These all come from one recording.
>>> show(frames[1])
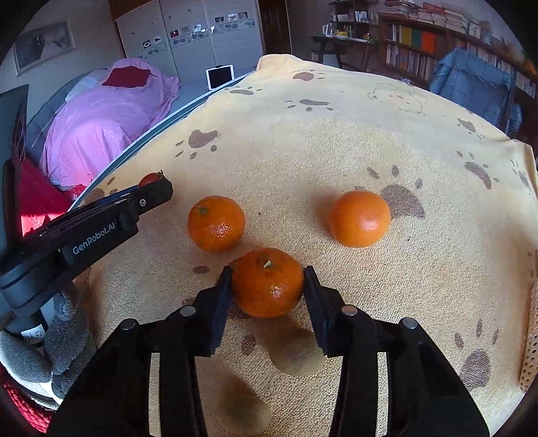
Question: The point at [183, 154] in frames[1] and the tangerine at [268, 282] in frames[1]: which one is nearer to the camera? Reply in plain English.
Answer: It looks like the tangerine at [268, 282] in frames[1] is nearer.

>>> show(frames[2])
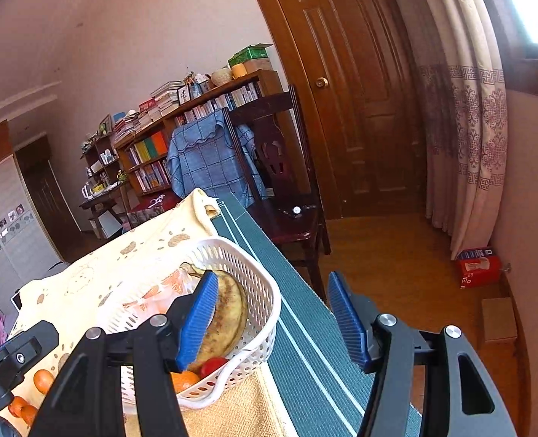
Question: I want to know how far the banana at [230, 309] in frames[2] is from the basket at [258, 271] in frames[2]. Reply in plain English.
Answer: About 5.2 centimeters apart.

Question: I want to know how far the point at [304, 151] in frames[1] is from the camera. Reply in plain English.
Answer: Close to 19.2 centimeters.

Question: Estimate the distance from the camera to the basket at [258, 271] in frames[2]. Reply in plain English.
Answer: Approximately 17.8 centimeters.

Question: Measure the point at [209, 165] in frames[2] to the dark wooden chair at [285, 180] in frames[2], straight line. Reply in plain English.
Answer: Around 45.3 centimeters.

